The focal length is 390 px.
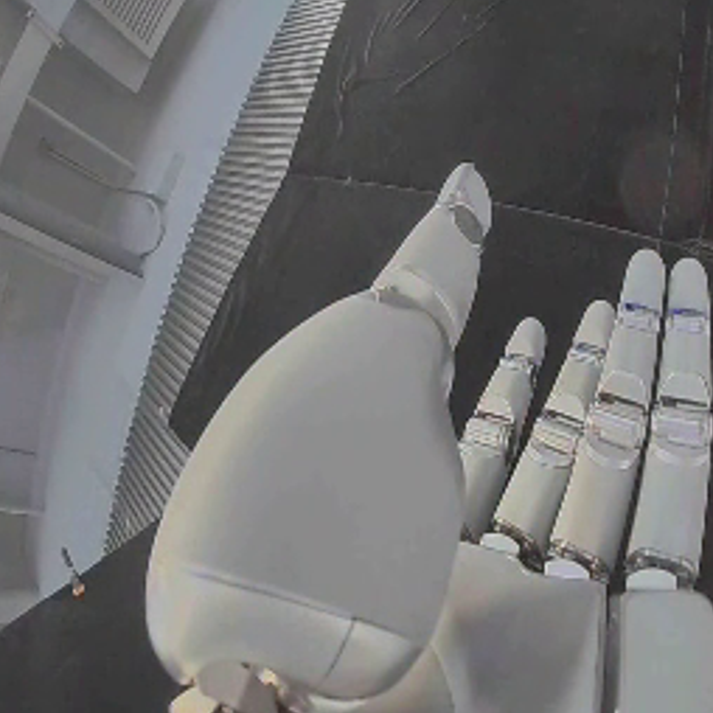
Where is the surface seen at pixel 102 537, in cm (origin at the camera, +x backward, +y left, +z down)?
(-146.9, 116.1, 66.4)

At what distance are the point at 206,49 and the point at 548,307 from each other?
186.5 centimetres

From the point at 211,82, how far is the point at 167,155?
348mm

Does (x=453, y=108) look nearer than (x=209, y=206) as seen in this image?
Yes

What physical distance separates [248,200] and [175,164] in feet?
2.06

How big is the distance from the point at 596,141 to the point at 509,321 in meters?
0.36

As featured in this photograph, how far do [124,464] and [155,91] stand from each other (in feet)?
4.73

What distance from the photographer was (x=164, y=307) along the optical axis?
1.48 metres

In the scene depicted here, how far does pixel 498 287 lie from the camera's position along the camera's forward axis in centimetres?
69.9

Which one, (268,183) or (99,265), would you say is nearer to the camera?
(268,183)

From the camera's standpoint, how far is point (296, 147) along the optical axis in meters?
1.10

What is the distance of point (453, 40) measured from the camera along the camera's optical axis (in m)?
0.85

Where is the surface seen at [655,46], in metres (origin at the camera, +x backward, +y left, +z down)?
(-0.558, -0.657, -0.554)

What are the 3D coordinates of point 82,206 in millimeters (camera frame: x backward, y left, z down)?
(-1567, 1372, -558)

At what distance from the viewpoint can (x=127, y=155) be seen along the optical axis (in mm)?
1661

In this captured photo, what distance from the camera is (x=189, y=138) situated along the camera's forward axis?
5.126ft

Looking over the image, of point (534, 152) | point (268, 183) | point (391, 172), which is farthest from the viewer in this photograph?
point (268, 183)

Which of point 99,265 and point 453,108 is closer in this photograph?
point 453,108

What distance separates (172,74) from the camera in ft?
5.27

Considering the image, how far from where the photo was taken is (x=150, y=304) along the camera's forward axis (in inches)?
59.60

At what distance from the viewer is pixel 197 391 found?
3.614 feet

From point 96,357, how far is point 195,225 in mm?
724

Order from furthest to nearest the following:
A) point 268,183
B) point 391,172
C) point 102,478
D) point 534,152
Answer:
1. point 102,478
2. point 268,183
3. point 391,172
4. point 534,152
